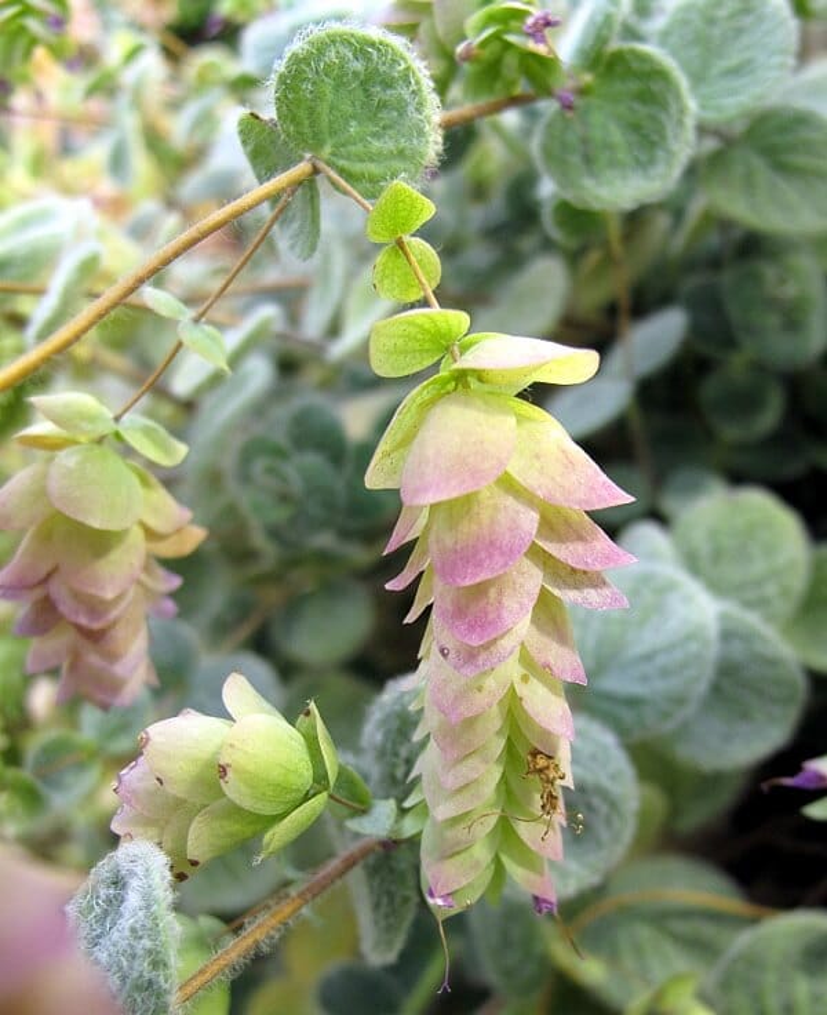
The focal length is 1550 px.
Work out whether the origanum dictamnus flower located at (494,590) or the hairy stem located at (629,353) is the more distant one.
Between the hairy stem located at (629,353) and the origanum dictamnus flower located at (494,590), the one that lies farther from the camera is the hairy stem.
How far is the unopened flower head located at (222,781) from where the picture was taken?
The unopened flower head located at (222,781) sits 12.5 cm from the camera.
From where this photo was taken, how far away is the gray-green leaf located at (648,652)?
In this image, the depth of the gray-green leaf located at (648,652) is roughly 18.1 cm.
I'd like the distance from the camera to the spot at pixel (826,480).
From the lens, the spot at pixel (826,480) is about 24.0 cm away.
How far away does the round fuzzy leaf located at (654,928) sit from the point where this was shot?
The round fuzzy leaf located at (654,928) has a depth from the camera of 19.4 cm.
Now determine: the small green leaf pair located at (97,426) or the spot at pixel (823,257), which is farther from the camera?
Of the small green leaf pair located at (97,426) and the spot at pixel (823,257), the one sitting further away is the spot at pixel (823,257).
